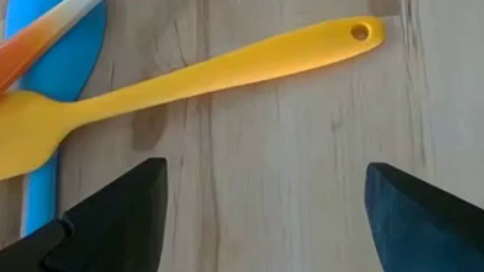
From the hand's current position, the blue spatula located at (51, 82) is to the left.
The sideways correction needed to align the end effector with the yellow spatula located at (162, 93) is 3.6 cm to the left.
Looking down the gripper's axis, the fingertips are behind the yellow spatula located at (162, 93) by 9.7 cm.
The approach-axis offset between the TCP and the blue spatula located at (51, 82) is 11.1 cm.
